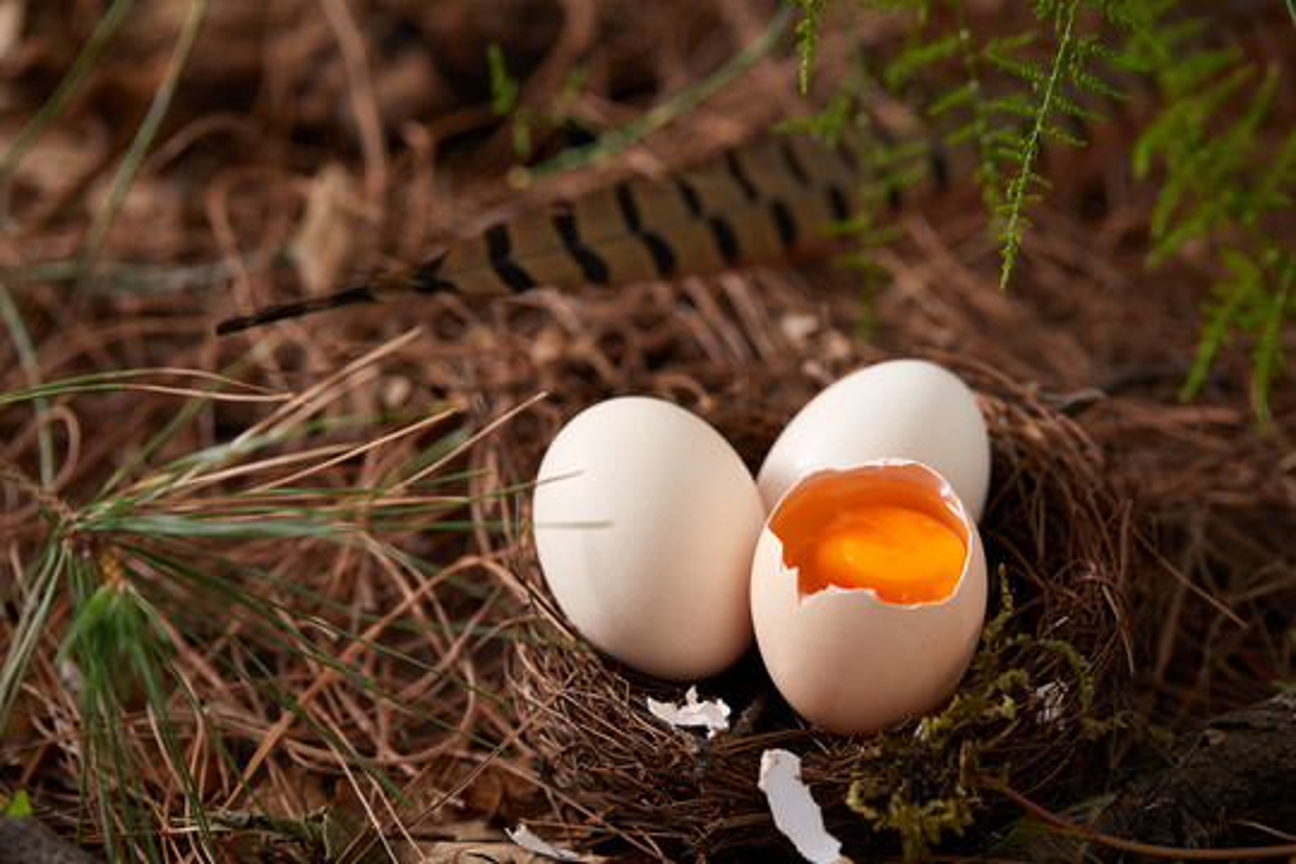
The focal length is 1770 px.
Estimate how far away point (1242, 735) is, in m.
0.322
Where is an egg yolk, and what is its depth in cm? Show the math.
Pixel: (884, 555)
Endpoints: (798, 553), (966, 555)
Apparent size = sqrt((966 - 798)**2 + (555 - 553)**2) = 168 px
Physical size ~ 3.1 cm
Depth = focal length * physical size / apparent size = 1770 * 3.1 / 168 = 32.7 cm
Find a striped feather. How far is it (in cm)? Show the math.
Pixel: (634, 229)
Endpoints: (217, 330), (937, 171)
Apparent size = sqrt((937 - 217)**2 + (330 - 171)**2) = 737 px
Physical size ~ 17.4 cm
Depth = focal length * physical size / apparent size = 1770 * 17.4 / 737 = 41.8 cm
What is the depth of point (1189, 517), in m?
0.394
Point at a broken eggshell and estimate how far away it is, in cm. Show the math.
Pixel: (858, 627)
Endpoints: (838, 733), (901, 459)
Apparent size = sqrt((901 - 838)**2 + (733 - 459)**2) = 281 px
Physical size ~ 5.0 cm
Depth = focal length * physical size / apparent size = 1770 * 5.0 / 281 = 31.5 cm
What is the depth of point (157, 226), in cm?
49.4
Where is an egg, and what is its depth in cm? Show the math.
Pixel: (649, 536)
Endpoints: (606, 402), (697, 678)
Apparent size = sqrt((697 - 606)**2 + (678 - 402)**2) = 291 px
Physical size ~ 5.4 cm
Depth = focal length * physical size / apparent size = 1770 * 5.4 / 291 = 32.8 cm
